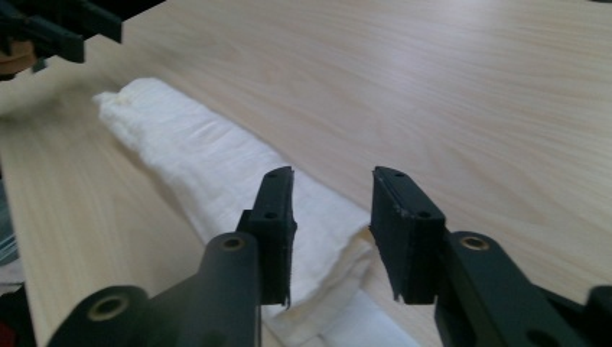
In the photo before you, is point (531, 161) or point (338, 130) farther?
point (338, 130)

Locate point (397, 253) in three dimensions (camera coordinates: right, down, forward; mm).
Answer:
(23, 20, 79)

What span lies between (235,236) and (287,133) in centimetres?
18.3

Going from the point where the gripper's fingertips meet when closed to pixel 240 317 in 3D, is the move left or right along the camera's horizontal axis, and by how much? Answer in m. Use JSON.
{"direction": "left", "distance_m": 0.019}

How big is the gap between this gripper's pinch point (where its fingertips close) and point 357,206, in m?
0.084

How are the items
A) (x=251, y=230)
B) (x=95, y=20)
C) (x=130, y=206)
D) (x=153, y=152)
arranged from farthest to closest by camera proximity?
(x=95, y=20), (x=153, y=152), (x=130, y=206), (x=251, y=230)

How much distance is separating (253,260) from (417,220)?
3.8 cm

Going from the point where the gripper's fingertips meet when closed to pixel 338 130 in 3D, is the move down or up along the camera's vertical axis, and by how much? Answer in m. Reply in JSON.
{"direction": "up", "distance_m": 0.039}

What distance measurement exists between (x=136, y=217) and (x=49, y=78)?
339 millimetres

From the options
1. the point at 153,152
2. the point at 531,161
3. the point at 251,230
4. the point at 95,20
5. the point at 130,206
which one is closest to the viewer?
the point at 251,230

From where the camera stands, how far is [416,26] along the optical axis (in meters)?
0.316

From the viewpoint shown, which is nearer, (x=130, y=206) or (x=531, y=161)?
(x=531, y=161)

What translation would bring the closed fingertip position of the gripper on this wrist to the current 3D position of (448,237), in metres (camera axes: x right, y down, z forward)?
(0.023, 0.008, -0.043)

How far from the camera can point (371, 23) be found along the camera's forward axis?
1.112ft

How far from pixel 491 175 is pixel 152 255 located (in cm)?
21.6

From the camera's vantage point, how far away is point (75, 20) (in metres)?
0.300

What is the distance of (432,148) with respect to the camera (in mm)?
211

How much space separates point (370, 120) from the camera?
24.0 centimetres

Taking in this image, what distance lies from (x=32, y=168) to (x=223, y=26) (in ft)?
0.877

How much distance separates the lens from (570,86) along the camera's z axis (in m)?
0.223

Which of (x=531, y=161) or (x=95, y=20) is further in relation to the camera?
(x=95, y=20)

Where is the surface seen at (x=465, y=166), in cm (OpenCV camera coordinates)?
(10.0, -0.4, 19.6)

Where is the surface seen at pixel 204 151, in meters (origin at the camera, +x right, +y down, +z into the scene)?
(-0.078, -0.017, 0.241)

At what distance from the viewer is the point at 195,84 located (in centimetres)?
32.8

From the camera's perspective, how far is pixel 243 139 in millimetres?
243

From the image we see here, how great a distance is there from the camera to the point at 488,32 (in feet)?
0.936

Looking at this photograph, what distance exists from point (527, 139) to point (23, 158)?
0.433 m
